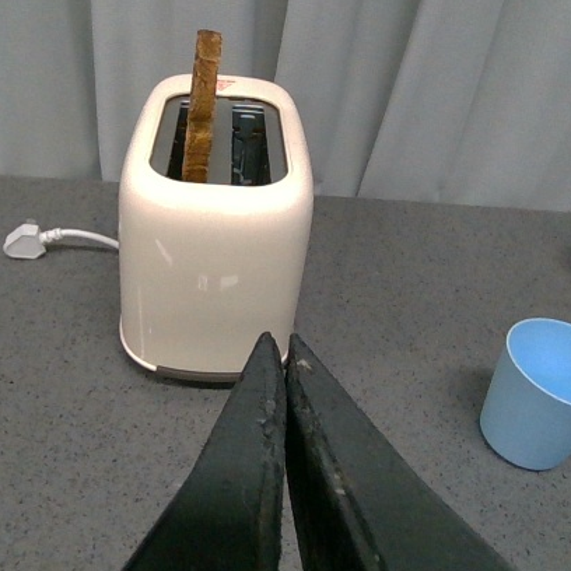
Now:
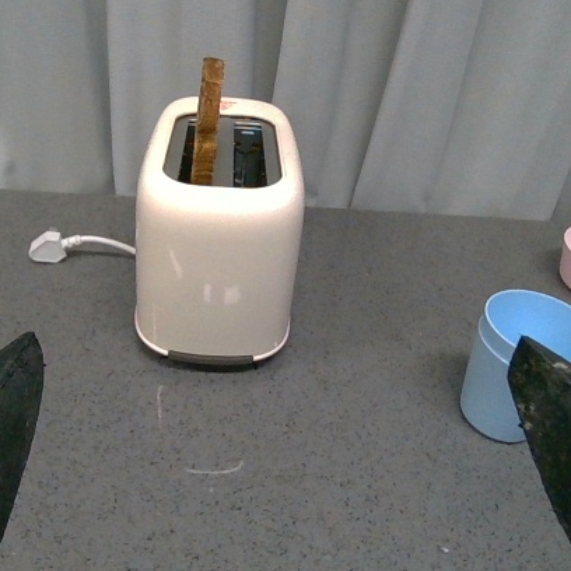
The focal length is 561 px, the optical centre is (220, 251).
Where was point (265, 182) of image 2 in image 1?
[267, 177]
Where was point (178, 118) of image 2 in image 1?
[169, 99]
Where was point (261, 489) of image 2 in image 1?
hidden
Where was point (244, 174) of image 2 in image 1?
[243, 163]
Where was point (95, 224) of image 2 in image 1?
[79, 214]
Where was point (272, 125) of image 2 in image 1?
[275, 108]
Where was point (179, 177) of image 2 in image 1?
[169, 170]
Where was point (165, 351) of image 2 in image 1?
[153, 367]
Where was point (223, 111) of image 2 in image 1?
[220, 91]
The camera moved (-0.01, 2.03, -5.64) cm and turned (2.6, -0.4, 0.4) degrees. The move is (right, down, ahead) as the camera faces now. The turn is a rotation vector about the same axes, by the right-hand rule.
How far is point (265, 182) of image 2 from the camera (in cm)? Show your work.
Same point in image 1: (267, 177)
Lens distortion: small
Without the rotation = (267, 177) rotated by (-2.6, 0.4, -0.4) degrees = (270, 202)
Disparity in y = 202 − 182 = 20 px
Pixels from centre = 202 − 251 = -49 px
Depth = (focal length × move down − pixels from centre × move ahead) / disparity = (561 × 2.03 − (-49) × (-5.64)) / 20 = (1138.83 − 276.36) / 20 = 862.47 / 20 = 43.1 cm
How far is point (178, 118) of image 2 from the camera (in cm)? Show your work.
Same point in image 1: (169, 99)
Lens distortion: small
Without the rotation = (169, 99) rotated by (-2.6, 0.4, -0.4) degrees = (173, 126)
Disparity in y = 126 − 118 = 8 px, too small to triangulate
Depth by eye ≈ 49.6 cm
